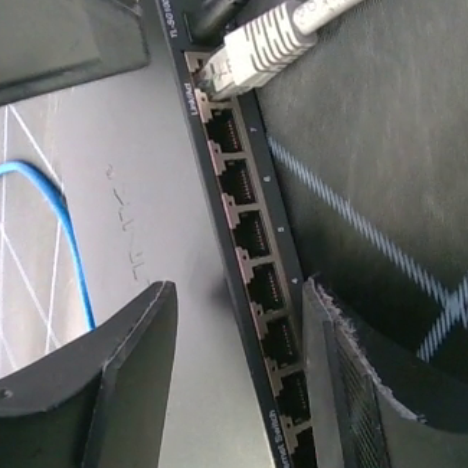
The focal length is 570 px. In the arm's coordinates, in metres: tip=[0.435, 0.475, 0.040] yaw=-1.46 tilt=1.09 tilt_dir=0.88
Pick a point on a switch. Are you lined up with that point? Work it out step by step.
Switch: pixel (196, 257)
Spot straight below the gripper: (237, 294)
Gap right in the picture ≈ -0.005 m
Gap up in the picture ≈ 0.011 m
Picture right, in the arm's axes = (cos(yaw), sin(yaw)) = (cos(-1.46), sin(-1.46)) = (0.111, -0.994)
Picture up, in the arm's axes = (-sin(yaw), cos(yaw)) = (0.994, 0.111)
Move = gap right × picture right + gap up × picture up = -0.005 × (0.111, -0.994) + 0.011 × (0.994, 0.111) = (0.010, 0.006) m
Goal = tip + move = (0.435, 0.475) + (0.010, 0.006) = (0.445, 0.481) m
Distance to move = √(0.010² + 0.006²) = 0.012 m
Lined up (within 0.02 m)? 0.012 < 0.02, so yes
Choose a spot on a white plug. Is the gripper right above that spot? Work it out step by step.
White plug: pixel (254, 52)
Spot straight below the gripper: (237, 294)
Gap right in the picture ≈ 0.007 m
Gap up in the picture ≈ 0.061 m
Picture right, in the arm's axes = (cos(yaw), sin(yaw)) = (cos(-1.46), sin(-1.46)) = (0.111, -0.994)
Picture up, in the arm's axes = (-sin(yaw), cos(yaw)) = (0.994, 0.111)
Move = gap right × picture right + gap up × picture up = 0.007 × (0.111, -0.994) + 0.061 × (0.994, 0.111) = (0.061, 0.000) m
Goal = tip + move = (0.435, 0.475) + (0.061, 0.000) = (0.496, 0.475) m
Distance to move = √(0.061² + 0.000²) = 0.061 m
Lined up (within 0.02 m)? 0.061 ≥ 0.02, so no
